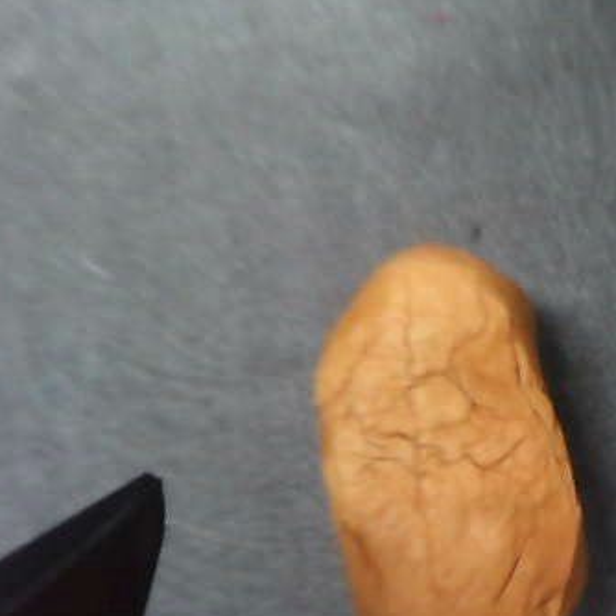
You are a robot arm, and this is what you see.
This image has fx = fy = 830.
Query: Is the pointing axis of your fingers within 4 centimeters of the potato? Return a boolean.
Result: True
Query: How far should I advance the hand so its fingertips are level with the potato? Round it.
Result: 3 centimeters.
